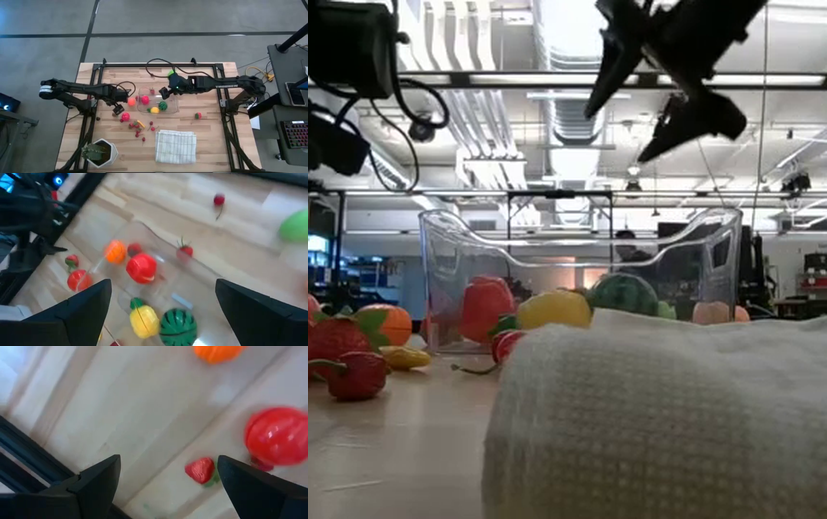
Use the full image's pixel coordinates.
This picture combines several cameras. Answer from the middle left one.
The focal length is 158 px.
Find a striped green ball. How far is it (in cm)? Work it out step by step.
Location: (178, 324)
Opposite edges: (160, 326), (196, 326)
Size in the image = 196 - 160 = 36 px
Physical size ≈ 5.6 cm
Depth = focal length · physical size / size in the image = 158 · 5.6 / 36 = 24.6 cm
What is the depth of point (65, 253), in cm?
46.4
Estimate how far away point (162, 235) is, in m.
0.36
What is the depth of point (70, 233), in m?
0.48
